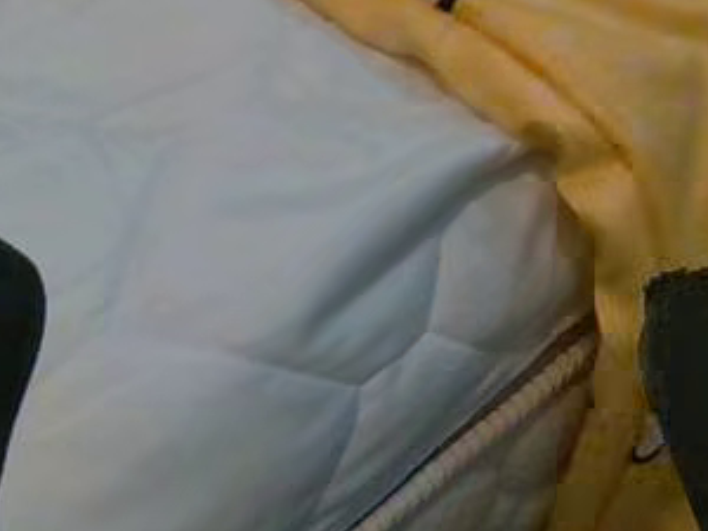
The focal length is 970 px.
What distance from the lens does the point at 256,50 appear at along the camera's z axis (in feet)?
1.207

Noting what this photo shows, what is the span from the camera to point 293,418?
1.005ft

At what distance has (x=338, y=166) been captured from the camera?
334mm

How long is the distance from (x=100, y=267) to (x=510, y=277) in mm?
142

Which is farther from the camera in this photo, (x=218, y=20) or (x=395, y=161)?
(x=218, y=20)

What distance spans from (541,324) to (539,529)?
0.153 meters

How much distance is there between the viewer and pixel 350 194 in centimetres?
32.8

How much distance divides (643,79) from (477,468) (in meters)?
0.159

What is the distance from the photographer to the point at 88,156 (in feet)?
1.113

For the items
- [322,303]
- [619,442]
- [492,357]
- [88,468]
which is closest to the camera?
[88,468]

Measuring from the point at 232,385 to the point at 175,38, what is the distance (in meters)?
0.152

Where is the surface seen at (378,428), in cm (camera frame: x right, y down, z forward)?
(0.8, 5.5, 32.8)

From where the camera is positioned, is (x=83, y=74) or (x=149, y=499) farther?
(x=83, y=74)

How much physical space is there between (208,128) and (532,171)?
0.382ft

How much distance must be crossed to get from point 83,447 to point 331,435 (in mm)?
80

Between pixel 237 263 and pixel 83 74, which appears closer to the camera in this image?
pixel 237 263

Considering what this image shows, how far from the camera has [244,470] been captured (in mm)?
298

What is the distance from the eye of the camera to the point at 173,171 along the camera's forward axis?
0.335m

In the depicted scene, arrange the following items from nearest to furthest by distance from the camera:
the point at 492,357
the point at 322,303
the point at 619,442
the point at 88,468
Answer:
the point at 88,468
the point at 322,303
the point at 492,357
the point at 619,442

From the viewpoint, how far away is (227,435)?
11.63 inches

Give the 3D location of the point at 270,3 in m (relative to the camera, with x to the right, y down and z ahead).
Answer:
(-0.034, -0.105, 0.383)

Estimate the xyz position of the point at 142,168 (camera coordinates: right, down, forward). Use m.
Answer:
(-0.075, -0.034, 0.335)

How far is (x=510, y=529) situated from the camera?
1.484ft
